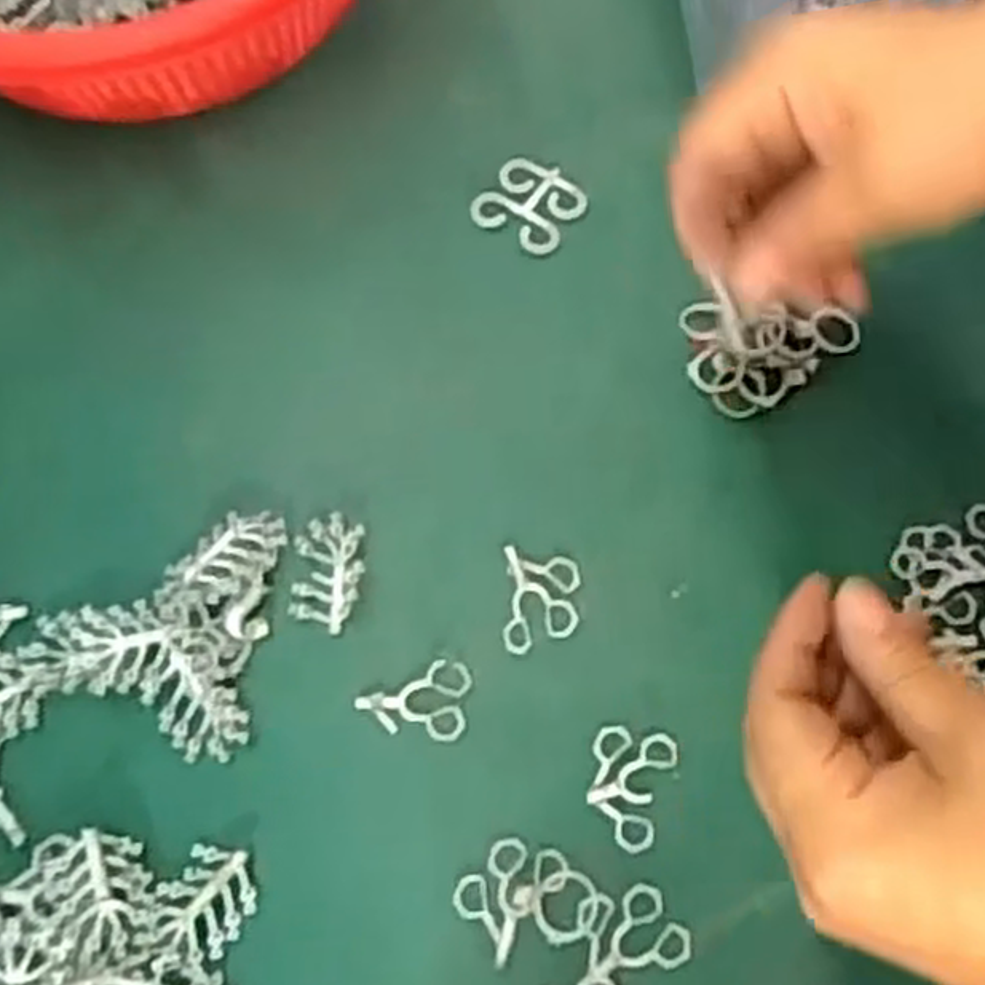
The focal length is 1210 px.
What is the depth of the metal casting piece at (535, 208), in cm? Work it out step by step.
Endpoints: (550, 165), (492, 234)
True span ≈ 3.4 cm
Span in pixels = sqrt((550 - 492)^2 + (234 - 165)^2) = 90 px
Distance = focal length * true span / span in pixels = 1210 * 3.4 / 90 = 45.7 cm
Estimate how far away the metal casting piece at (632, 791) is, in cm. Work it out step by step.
Endpoints: (630, 728), (630, 856)
True span ≈ 4.0 cm
Span in pixels = 856 - 728 = 128 px
Distance = focal length * true span / span in pixels = 1210 * 4.0 / 128 = 37.8 cm
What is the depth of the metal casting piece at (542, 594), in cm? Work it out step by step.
Endpoints: (515, 546), (515, 657)
True span ≈ 3.7 cm
Span in pixels = 657 - 546 = 111 px
Distance = focal length * true span / span in pixels = 1210 * 3.7 / 111 = 40.3 cm
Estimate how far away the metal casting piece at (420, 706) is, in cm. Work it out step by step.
Endpoints: (354, 701), (467, 701)
True span ≈ 3.7 cm
Span in pixels = 467 - 354 = 113 px
Distance = focal length * true span / span in pixels = 1210 * 3.7 / 113 = 39.6 cm
